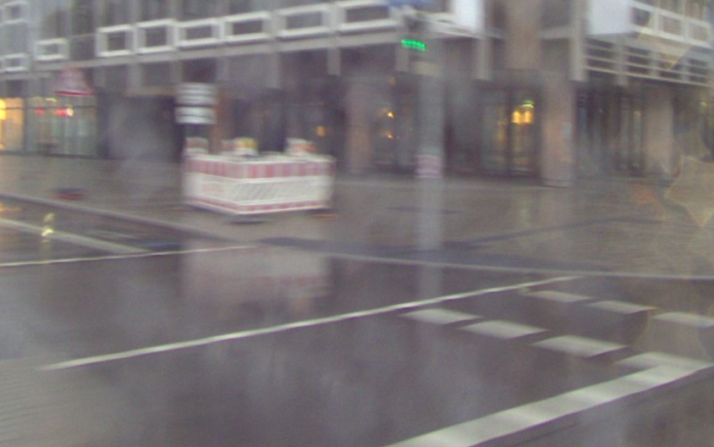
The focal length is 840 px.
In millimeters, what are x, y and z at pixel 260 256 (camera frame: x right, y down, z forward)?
(-1754, 561, 15092)

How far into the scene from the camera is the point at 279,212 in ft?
50.2

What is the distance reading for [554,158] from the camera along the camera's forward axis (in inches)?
964

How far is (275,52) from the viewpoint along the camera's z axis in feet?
84.4

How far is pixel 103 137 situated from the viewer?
127ft

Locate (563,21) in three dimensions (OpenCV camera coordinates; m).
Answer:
(5.50, -5.18, 22.58)

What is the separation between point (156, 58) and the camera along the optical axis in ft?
103

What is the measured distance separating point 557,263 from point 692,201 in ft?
34.0

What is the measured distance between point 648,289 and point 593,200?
10.6 metres

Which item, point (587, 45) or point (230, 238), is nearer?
point (230, 238)

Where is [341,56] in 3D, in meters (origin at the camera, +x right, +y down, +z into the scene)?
(-0.48, -4.91, 25.43)

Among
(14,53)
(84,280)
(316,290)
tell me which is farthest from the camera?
(14,53)

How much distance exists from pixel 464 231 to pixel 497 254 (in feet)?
7.00

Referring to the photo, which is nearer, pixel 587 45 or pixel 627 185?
pixel 587 45

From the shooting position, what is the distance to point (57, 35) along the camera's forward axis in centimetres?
3606

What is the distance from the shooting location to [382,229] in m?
14.0

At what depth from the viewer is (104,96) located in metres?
38.4

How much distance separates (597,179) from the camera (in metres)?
26.6

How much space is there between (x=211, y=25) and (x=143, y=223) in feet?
51.9

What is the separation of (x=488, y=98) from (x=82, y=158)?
1827 cm

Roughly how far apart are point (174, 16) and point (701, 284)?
2299cm

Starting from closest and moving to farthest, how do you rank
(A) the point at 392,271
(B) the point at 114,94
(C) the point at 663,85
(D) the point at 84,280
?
1. (D) the point at 84,280
2. (A) the point at 392,271
3. (C) the point at 663,85
4. (B) the point at 114,94

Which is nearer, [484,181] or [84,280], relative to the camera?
[84,280]
